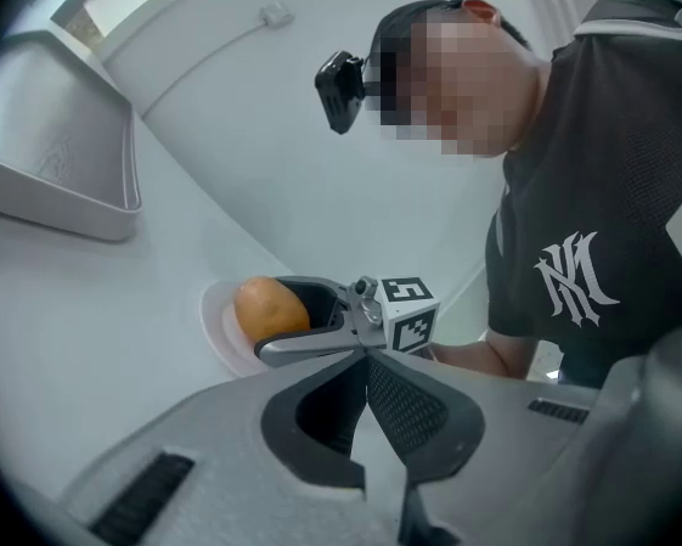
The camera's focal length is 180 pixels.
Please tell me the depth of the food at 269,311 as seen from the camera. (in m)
0.171 metres
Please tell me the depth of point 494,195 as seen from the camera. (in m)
1.072 metres
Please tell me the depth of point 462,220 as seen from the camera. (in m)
1.034 metres
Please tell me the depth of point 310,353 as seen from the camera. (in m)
0.162 metres
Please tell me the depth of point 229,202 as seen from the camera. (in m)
0.515 metres
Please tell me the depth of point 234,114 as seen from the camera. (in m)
0.389 metres
